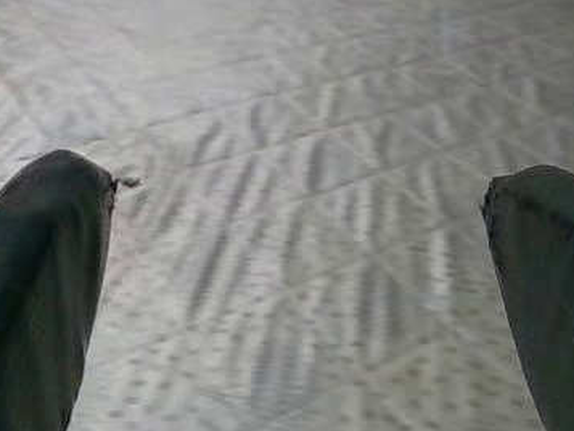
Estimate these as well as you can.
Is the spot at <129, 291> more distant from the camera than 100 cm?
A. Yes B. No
B. No
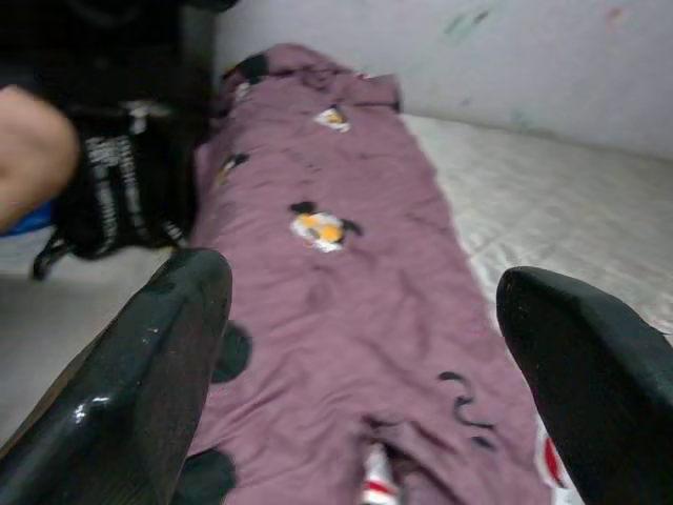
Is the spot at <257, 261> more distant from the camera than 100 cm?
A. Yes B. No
B. No
